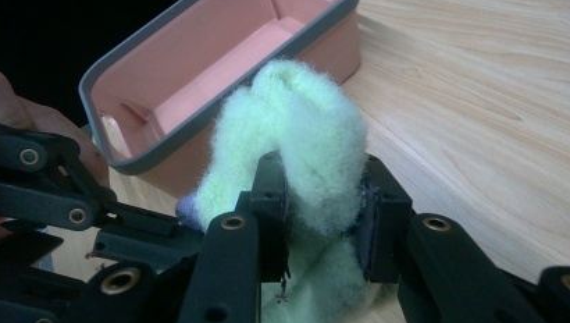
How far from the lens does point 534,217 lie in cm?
19.7

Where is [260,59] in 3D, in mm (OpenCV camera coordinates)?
(-31, -129, 383)

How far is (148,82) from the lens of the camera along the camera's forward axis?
37.8 cm

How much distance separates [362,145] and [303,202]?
0.023 meters

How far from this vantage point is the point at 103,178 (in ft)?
0.417

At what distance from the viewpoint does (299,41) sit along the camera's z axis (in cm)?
24.2

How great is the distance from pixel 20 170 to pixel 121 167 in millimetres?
148

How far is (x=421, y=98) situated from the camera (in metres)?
0.275

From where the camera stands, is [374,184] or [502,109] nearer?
[374,184]

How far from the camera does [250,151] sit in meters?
0.091

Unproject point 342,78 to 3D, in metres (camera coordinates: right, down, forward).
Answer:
(0.059, -0.085, 0.311)

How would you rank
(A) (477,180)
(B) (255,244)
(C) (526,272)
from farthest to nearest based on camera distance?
1. (A) (477,180)
2. (C) (526,272)
3. (B) (255,244)

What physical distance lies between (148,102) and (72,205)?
1.081ft

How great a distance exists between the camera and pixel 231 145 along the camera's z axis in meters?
0.091

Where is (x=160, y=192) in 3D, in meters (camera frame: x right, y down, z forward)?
(-0.133, 0.034, 0.323)

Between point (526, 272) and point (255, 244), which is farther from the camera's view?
point (526, 272)

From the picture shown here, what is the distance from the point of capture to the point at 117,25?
1.720ft

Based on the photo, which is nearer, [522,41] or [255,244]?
[255,244]

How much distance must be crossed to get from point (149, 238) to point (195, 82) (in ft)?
1.145

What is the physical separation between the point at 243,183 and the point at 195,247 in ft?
0.081

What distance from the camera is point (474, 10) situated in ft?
1.018

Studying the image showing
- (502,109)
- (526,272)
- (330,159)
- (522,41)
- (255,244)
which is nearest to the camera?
(255,244)

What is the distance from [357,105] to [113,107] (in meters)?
0.275
